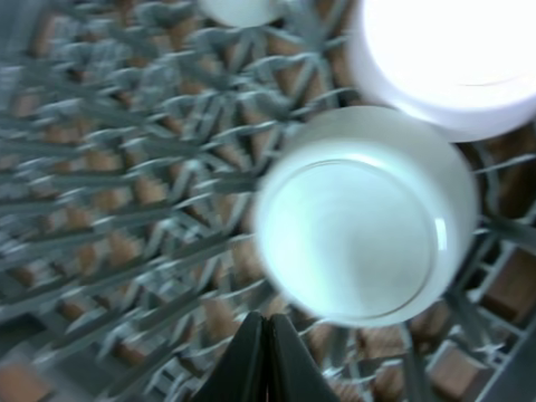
<question>Teleop here, how wide is the white cup near (366, 213) so I can set the jaws?</question>
<answer>About 9.7 centimetres, judging by the image.</answer>
<question>Looking at this photo, what's the depth of the white cup near (366, 213)?</question>
<answer>It's 16.1 centimetres away.</answer>
